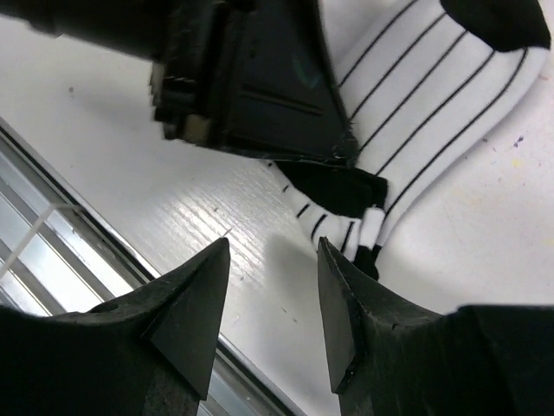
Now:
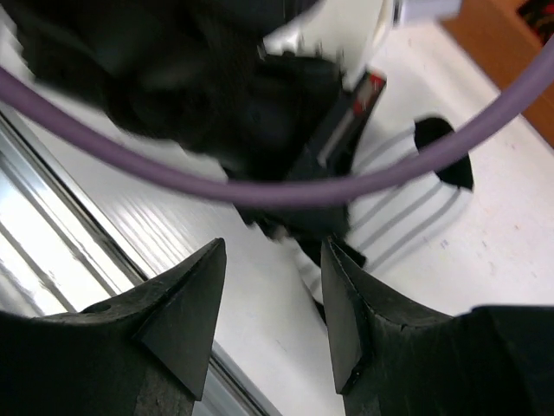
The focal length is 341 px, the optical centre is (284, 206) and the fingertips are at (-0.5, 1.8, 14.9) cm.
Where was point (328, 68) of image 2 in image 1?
out of view
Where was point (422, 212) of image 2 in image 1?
[471, 101]
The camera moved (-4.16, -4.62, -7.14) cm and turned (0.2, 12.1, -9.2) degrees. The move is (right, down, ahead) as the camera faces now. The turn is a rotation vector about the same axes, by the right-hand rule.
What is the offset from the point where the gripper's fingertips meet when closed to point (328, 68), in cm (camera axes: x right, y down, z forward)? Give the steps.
In image 1: out of view, so can't triangulate
Depth by eye ~ 15.9 cm
Right of the camera = (x - centre x) * depth / focal length = (328 - 284) * 15.9 / 341 = 2.1 cm
Down from the camera = (y - centre y) * depth / focal length = (68 - 206) * 15.9 / 341 = -6.4 cm
From the fingertips = (right, down, depth) - fingertips = (2.1, -6.4, 15.9) - (-0.5, 1.8, 14.9) = (2.6, -8.2, 1.0) cm
Between the fingers? no
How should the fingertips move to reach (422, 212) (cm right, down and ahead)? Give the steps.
In image 1: (471, 101)
Lens distortion: small
Without the rotation = (471, 101) rotated by (-0.2, -12.1, 9.2) degrees = (399, 135)
Shift in y = 135 - 212 = -77 px
Pixels from centre = 135 - 206 = -71 px
Depth = (focal length * move down - pixels from centre * move ahead) / shift = (341 * (-4.62) - (-71) * (-7.14)) / (-77) = (-1575.42 - 506.94) / (-77) = -2082.36 / (-77) = 27.0 cm
Right of the camera = (x - centre x) * depth / focal length = (422 - 284) * 27.0 / 341 = 10.9 cm
Down from the camera = (y - centre y) * depth / focal length = (212 - 206) * 27.0 / 341 = 0.5 cm
From the fingertips = (right, down, depth) - fingertips = (10.9, 0.5, 27.0) - (-0.5, 1.8, 14.9) = (11.4, -1.3, 12.1) cm
Between the fingers? no
